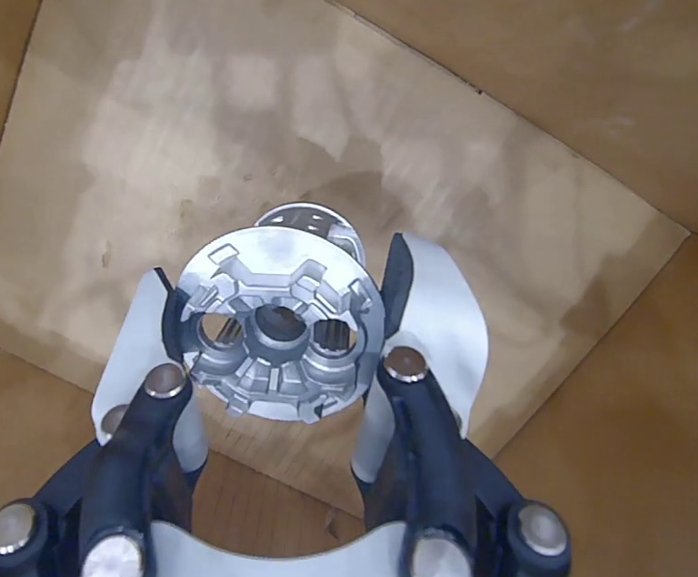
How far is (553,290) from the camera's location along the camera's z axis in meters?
0.22

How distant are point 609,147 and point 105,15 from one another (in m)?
0.20

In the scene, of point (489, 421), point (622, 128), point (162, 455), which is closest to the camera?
point (162, 455)

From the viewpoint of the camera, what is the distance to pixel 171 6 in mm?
155

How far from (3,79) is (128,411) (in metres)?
0.15

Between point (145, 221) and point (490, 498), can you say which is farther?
point (145, 221)

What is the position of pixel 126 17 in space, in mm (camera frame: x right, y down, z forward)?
(-89, -106, 155)

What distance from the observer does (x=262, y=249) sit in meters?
0.10

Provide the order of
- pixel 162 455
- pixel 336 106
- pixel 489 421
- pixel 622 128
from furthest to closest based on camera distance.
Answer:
1. pixel 489 421
2. pixel 336 106
3. pixel 622 128
4. pixel 162 455

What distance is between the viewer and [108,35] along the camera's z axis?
6.16 inches

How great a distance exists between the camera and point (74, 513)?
2.82 inches

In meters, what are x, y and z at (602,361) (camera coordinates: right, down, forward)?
(0.119, 0.037, 0.229)

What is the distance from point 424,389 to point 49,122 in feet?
0.61

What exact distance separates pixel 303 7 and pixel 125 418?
157mm

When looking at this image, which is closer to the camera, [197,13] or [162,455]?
[162,455]

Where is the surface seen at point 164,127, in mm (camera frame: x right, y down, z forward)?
(-80, -66, 173)

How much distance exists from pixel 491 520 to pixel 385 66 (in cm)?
15.6

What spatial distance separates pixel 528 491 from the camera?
228 mm

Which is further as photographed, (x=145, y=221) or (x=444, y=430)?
(x=145, y=221)

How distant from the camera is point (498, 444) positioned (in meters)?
0.25

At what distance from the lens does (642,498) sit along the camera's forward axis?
0.18 metres

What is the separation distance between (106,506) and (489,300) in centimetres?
18.7

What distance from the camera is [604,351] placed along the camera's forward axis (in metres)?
0.23
